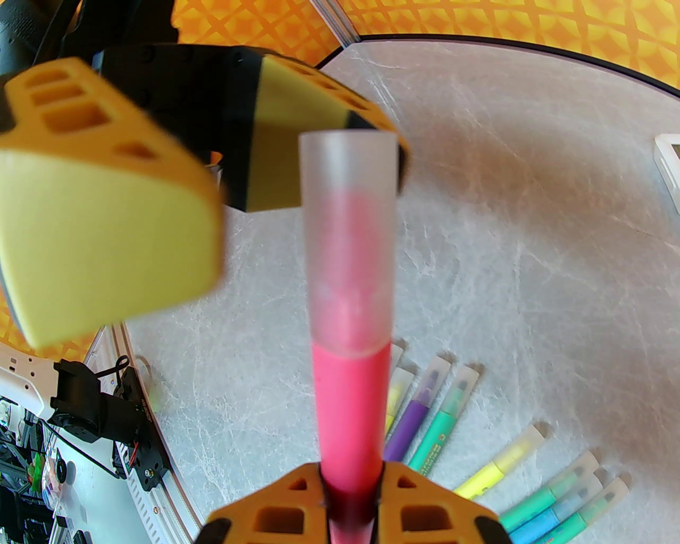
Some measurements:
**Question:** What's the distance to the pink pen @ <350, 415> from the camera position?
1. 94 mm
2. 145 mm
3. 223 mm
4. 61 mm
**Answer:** 4

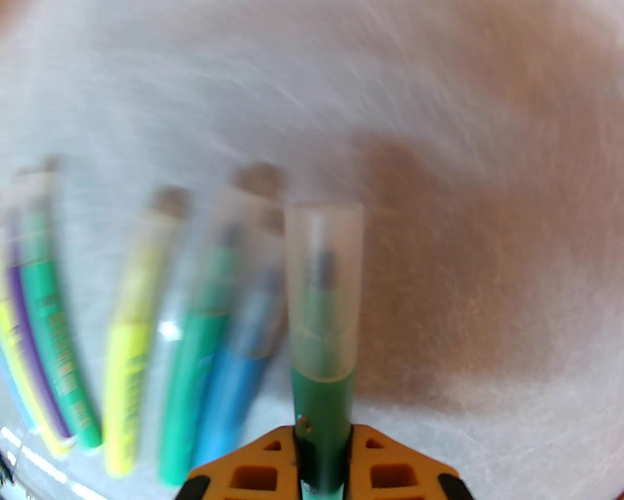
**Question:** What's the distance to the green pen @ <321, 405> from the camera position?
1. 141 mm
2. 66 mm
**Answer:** 2

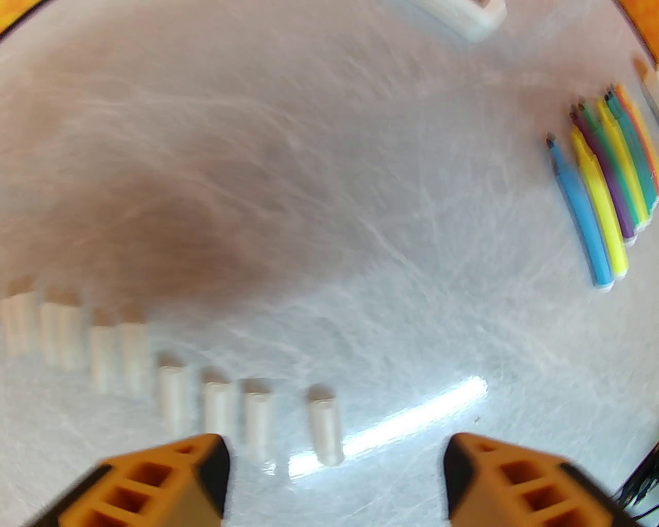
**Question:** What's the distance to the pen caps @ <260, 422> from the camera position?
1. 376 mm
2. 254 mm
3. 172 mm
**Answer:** 3

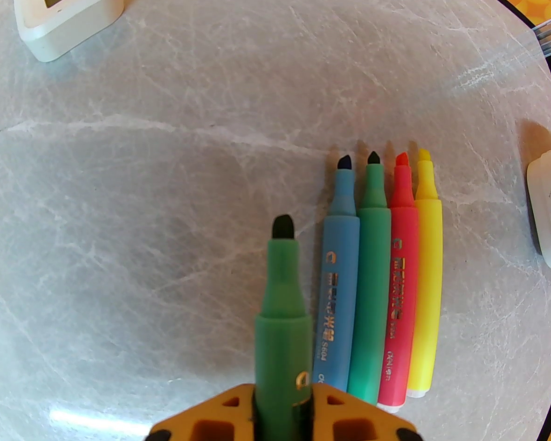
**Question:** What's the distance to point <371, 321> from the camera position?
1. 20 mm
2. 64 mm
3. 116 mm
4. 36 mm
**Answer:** 3

